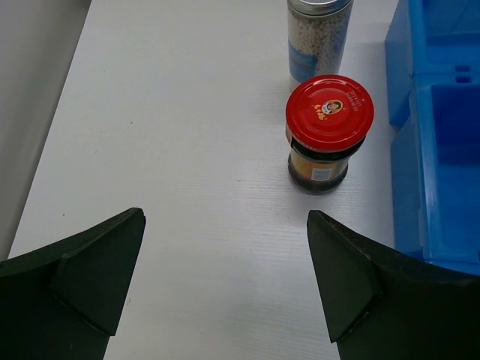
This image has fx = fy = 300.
the blue bin at x=433, y=34 lateral position vs fingertips: right: 25.6 cm
TCP to the blue bin at x=433, y=34 along tool axis: 30.0 cm
